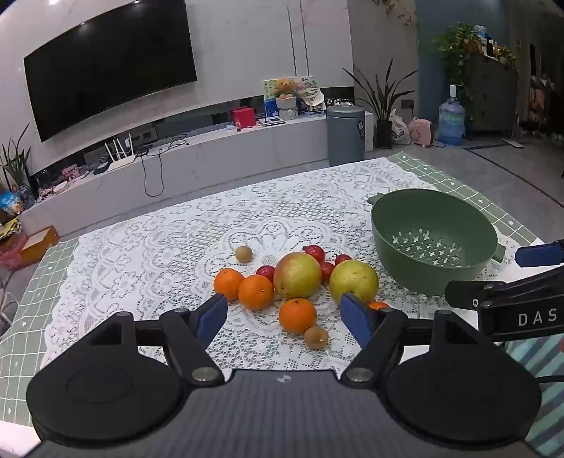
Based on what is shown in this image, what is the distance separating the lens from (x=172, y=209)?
0.612 meters

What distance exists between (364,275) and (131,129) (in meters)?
1.826

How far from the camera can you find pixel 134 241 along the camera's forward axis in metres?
0.517

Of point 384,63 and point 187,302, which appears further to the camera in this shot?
point 384,63

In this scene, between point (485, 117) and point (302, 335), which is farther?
point (485, 117)

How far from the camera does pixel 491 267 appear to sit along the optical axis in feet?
1.108

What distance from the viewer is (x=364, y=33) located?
1571 millimetres

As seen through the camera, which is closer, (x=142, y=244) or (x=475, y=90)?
(x=142, y=244)

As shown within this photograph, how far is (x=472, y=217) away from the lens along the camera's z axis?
34.6 centimetres

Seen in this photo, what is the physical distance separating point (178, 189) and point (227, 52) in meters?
0.992

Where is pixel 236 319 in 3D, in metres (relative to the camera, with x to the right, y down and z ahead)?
(-0.062, 0.112, 0.335)

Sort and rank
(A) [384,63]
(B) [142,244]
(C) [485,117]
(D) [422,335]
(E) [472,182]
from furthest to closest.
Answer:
(C) [485,117]
(A) [384,63]
(E) [472,182]
(B) [142,244]
(D) [422,335]

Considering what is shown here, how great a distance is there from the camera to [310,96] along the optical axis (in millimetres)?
1713

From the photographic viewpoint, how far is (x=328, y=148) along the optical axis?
1708 mm

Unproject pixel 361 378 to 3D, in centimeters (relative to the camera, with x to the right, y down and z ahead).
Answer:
(2.0, 3.7, 5.8)

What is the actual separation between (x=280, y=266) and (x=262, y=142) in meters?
1.438

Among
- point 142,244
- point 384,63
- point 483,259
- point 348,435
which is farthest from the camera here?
point 384,63

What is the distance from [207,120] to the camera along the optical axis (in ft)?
5.599

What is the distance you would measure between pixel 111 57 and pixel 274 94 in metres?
1.168

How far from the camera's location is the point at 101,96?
1213 mm

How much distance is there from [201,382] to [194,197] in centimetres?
164.4

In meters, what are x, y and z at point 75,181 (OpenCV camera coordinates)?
(-1.467, -0.383, 1.403)

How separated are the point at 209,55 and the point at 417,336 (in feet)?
6.167
